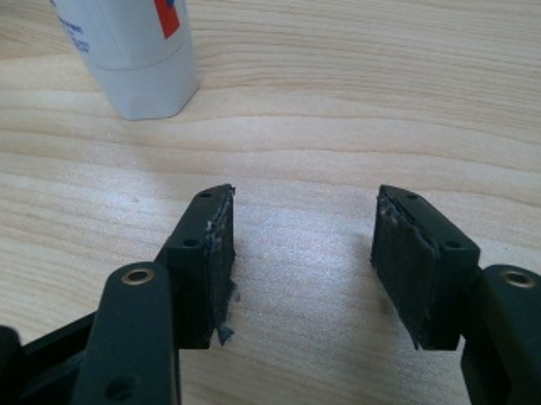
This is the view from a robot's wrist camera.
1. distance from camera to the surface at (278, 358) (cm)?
Approximately 9.8 cm
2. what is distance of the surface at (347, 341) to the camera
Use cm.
Approximately 10.0 cm
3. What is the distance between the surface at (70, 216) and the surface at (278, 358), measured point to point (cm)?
Approximately 7.9 cm
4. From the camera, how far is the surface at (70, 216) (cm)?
Approximately 11.8 cm
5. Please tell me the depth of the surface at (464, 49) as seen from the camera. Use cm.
Approximately 15.7 cm
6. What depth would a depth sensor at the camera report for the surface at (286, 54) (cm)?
Approximately 15.6 cm
